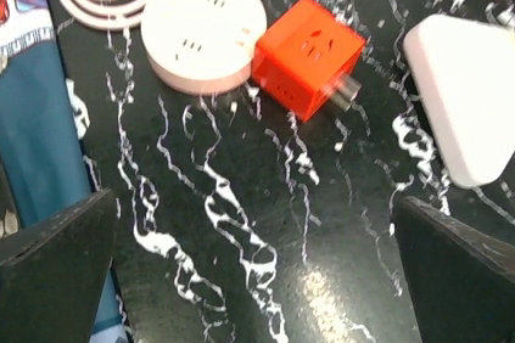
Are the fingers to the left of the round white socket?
no
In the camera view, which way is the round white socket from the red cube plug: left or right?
left
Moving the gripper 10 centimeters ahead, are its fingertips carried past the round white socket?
no
